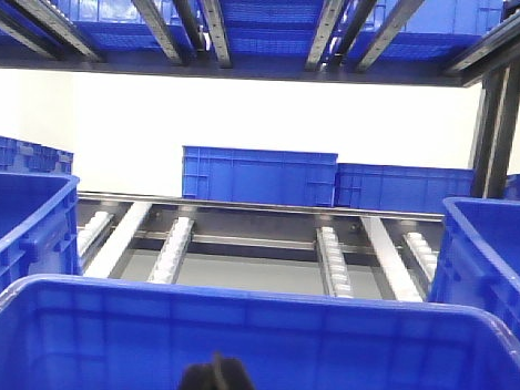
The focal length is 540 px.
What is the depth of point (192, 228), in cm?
115.5
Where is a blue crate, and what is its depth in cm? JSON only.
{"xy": [222, 174], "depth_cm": 153.1}
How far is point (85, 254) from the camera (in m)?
1.01
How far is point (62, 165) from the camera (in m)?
2.00
